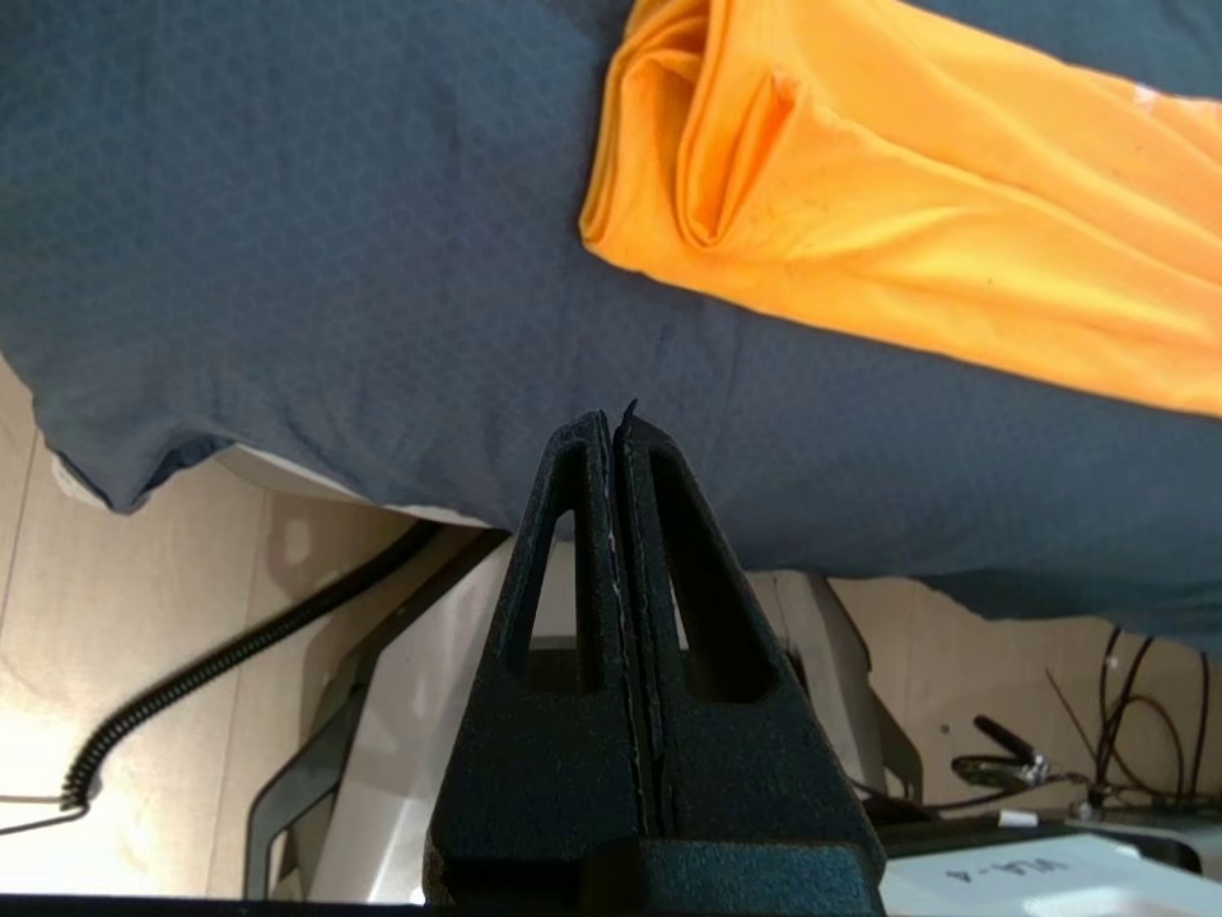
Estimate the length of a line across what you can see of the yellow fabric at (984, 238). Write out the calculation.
Physical size ≈ 11.7 cm
Edges: (956, 357), (1030, 50)
Size in pixels = √((1030 − 956)² + (357 − 50)²) = 316 px
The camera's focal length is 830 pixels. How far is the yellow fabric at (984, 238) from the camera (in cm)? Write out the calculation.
Depth = focal length × physical size ÷ size in pixels = 830 × 11.7 ÷ 316 = 30.7 cm
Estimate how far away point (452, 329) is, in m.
0.294
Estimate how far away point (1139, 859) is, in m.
0.379
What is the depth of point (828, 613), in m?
0.726
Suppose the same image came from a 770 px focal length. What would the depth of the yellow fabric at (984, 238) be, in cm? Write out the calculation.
Depth = focal length × physical size ÷ size in pixels = 770 × 11.7 ÷ 316 = 28.5 cm
